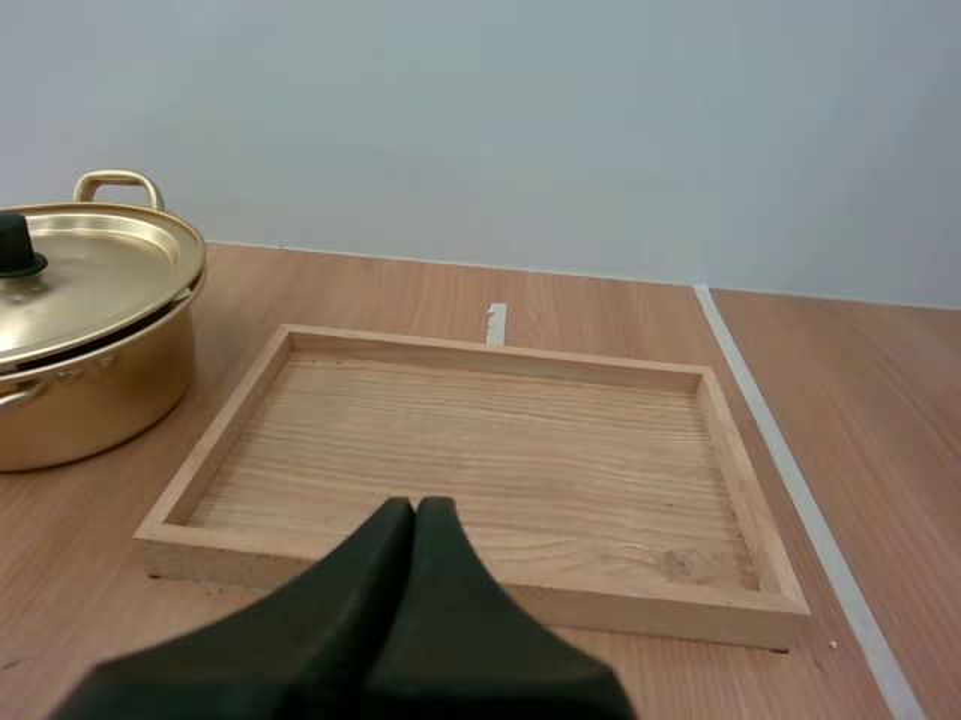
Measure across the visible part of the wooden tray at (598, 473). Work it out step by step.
Actual size: about 26.2 cm
Edge pixels: (194, 449), (767, 511)
Size in pixels = sqrt((767 - 194)^2 + (511 - 449)^2) = 576 px
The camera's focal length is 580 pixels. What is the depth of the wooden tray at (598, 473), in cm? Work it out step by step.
Distance = focal length * actual size / size in pixels = 580 * 26.2 / 576 = 26.4 cm
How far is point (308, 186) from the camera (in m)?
0.459
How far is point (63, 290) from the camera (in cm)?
27.5
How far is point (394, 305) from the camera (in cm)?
42.8
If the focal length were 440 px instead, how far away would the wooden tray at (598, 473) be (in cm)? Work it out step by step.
Distance = focal length * actual size / size in pixels = 440 * 26.2 / 576 = 20.0 cm
